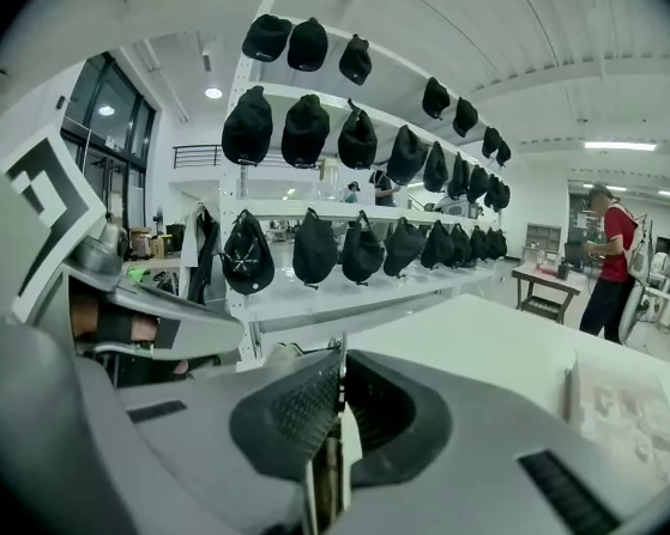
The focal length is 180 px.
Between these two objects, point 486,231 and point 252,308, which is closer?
point 252,308

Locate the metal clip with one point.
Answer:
[332, 464]

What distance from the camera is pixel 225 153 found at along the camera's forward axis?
1.458 ft

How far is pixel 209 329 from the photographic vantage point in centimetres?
10.4

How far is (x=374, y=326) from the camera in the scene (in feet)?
4.548

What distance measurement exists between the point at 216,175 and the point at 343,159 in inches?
236.49

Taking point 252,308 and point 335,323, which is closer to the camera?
point 252,308

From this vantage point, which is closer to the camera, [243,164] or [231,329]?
[231,329]

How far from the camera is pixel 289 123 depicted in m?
0.459

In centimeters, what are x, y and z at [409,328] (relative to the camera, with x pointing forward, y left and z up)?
(32.9, -14.4, -12.1)

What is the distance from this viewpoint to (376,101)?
948 millimetres

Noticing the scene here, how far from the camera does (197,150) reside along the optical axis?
4238 mm

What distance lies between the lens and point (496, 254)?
1153 mm

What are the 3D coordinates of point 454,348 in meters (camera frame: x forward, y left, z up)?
(0.256, -0.200, -0.140)

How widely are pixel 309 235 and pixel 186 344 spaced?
476 millimetres

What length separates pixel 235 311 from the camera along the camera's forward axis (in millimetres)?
577

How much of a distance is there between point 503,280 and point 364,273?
3.808 m

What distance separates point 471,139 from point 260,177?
5.714m
